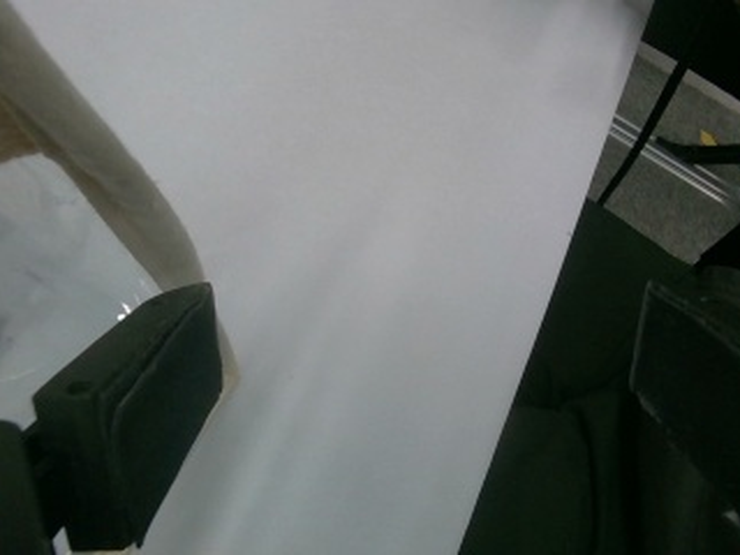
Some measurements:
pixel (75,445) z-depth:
6.2 cm
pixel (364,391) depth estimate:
23.1 cm
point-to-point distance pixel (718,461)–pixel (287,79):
27.3 cm
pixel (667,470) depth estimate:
32.2 cm
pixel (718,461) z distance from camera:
7.2 cm
